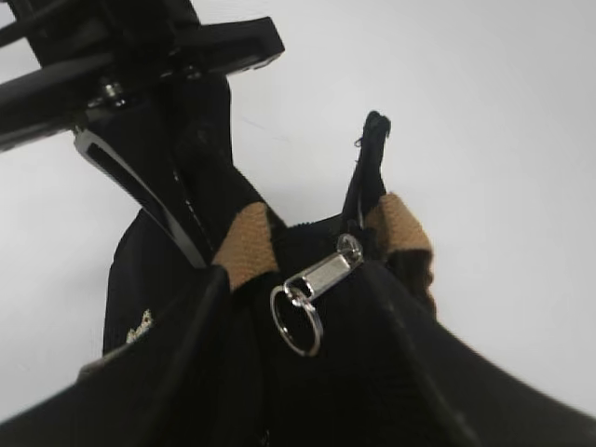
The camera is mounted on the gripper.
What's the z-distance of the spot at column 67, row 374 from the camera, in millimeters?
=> I'd estimate 263 millimeters.
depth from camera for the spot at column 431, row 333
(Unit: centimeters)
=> The camera is 8.5 centimeters from the spot at column 431, row 333.
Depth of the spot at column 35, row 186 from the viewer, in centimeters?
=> Looks like 31.6 centimeters.
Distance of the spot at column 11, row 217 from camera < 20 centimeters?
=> no
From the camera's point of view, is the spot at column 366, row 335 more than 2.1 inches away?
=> yes
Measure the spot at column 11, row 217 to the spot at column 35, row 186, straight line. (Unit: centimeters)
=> Roughly 2.7 centimeters in a straight line.
